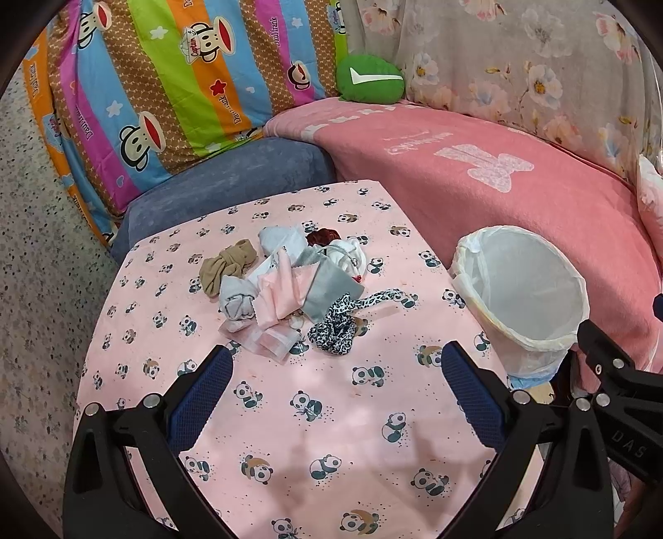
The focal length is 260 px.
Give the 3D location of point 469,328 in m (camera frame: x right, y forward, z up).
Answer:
(0.161, 0.277, -0.070)

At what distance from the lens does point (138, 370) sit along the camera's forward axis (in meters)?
0.273

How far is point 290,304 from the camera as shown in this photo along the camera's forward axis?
0.290m

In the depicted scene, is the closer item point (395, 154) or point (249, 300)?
point (249, 300)

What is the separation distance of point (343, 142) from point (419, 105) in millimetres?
692

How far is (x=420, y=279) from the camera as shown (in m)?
0.341

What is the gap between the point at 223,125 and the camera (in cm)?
82.7

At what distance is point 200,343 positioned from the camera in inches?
11.89

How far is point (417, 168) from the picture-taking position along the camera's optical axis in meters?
0.521

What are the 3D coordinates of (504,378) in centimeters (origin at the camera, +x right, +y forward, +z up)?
(18.9, 22.6, -12.1)

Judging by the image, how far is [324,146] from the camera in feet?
2.507

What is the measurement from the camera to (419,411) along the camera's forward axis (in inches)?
8.74

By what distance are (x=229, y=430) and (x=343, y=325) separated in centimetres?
17.9

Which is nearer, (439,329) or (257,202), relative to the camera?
(439,329)

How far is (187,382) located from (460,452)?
9.71 inches

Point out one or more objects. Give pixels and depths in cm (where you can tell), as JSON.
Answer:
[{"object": "green cushion", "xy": [369, 79], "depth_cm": 98.2}, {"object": "pink panda-print table cover", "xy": [290, 415], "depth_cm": 23.3}, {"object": "leopard-print strip", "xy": [340, 324], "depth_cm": 28.2}, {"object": "striped cartoon quilt", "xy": [166, 83]}, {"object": "waste bin", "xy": [522, 299], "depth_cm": 42.3}]

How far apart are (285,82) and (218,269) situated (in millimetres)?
982

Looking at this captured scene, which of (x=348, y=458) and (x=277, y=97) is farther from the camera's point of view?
(x=277, y=97)
